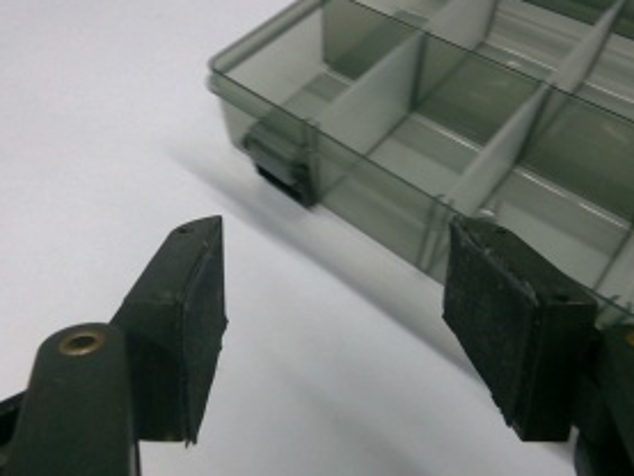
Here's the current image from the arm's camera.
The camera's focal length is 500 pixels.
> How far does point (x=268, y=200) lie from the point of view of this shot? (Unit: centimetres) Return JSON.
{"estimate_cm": 19.2}
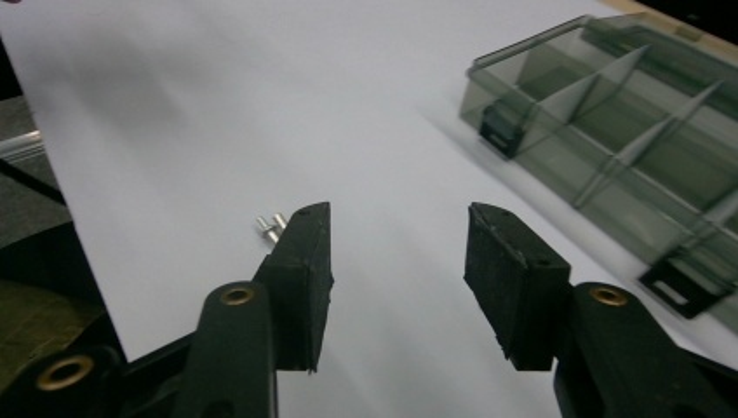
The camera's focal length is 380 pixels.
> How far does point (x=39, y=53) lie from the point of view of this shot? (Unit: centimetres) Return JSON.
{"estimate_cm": 26.9}
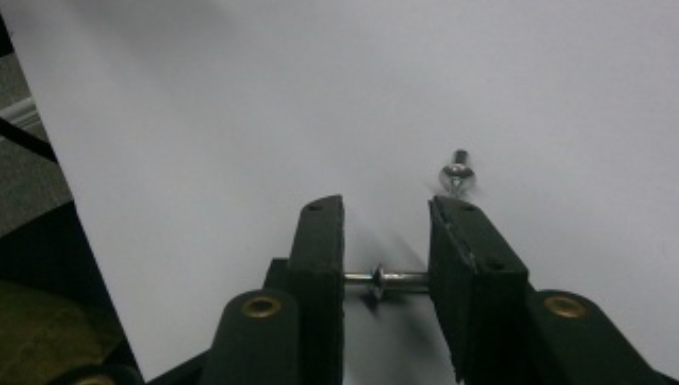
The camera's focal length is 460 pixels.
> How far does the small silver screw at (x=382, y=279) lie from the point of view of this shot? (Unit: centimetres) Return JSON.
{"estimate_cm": 9.8}
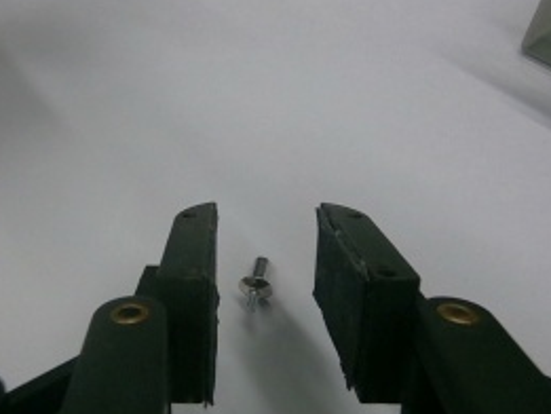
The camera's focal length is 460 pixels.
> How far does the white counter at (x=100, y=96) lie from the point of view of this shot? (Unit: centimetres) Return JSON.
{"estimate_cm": 18.0}
